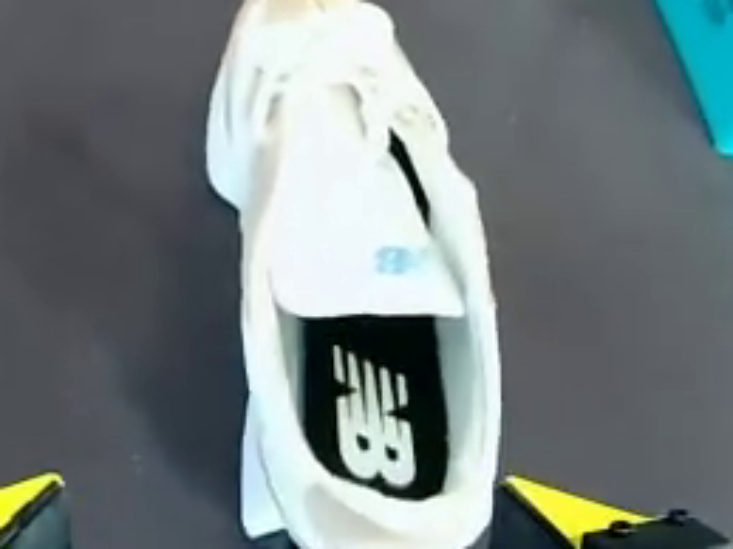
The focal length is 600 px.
[request] The point at (629,448) is it farther from camera than the shoe at (346,224)? (yes/no)
[reply] yes
[request] In this photo, does the point at (15,326) lie less than 200 mm from the point the shot was taken from? (yes/no)
[reply] no
[request] Less than 700 mm between the lens and the point at (578,374)? (yes/no)
[reply] yes
[request] Which one's further back, the point at (553,207) or the point at (389,60)?
[reply] the point at (553,207)
[request] The point at (652,114) further away than the point at (703,544)? (yes/no)
[reply] yes
[request] How far would I have to move to get from the shoe at (346,224) to the point at (652,114) in a straight line?
[reply] 295 mm
